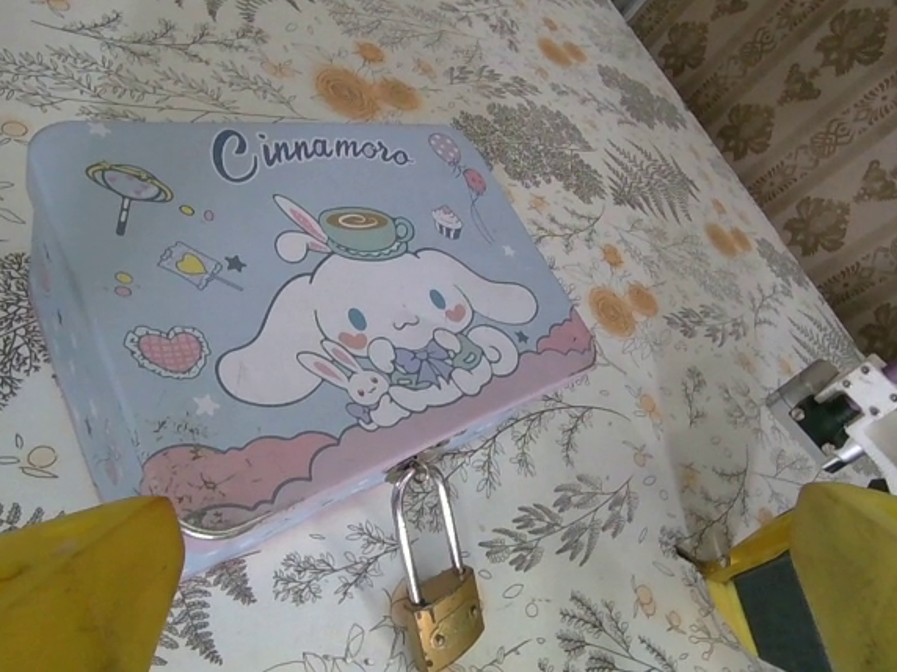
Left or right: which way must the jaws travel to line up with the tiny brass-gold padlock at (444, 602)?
left
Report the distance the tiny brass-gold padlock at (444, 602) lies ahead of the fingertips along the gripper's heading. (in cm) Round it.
8 cm
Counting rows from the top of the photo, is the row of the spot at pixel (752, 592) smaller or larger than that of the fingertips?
larger
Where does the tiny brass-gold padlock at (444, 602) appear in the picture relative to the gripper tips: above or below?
below
